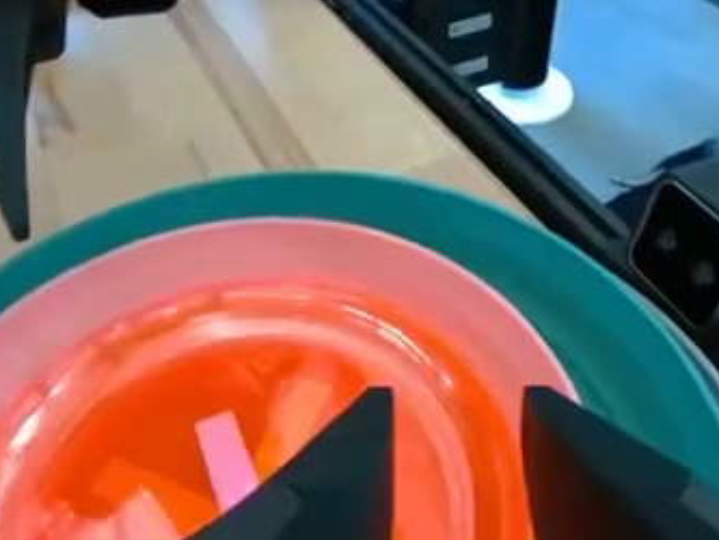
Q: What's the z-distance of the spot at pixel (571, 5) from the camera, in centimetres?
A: about 201.3cm
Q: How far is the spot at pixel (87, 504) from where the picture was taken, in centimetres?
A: about 20.2cm
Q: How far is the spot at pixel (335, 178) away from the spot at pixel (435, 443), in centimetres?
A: about 10.9cm
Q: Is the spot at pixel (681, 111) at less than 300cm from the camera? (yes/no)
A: yes
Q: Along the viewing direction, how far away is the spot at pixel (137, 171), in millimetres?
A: about 349mm
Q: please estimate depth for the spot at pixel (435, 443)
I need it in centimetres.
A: about 20.1cm
